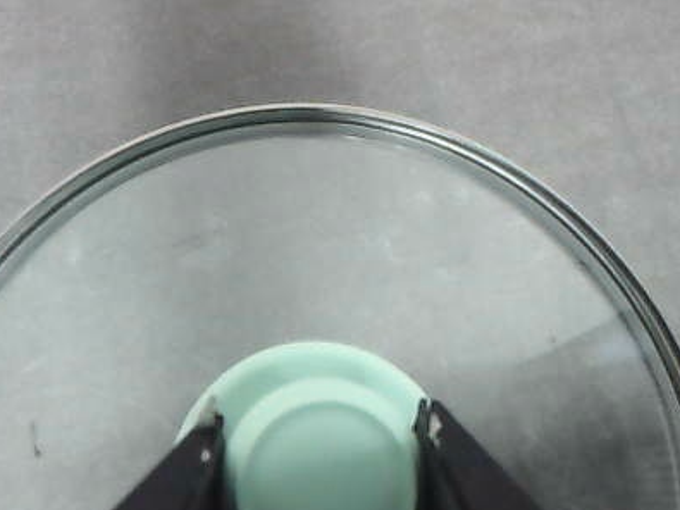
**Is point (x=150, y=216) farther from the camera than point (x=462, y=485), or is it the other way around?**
point (x=150, y=216)

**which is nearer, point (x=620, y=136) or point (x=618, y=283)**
point (x=618, y=283)

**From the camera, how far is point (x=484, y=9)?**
16.0 inches

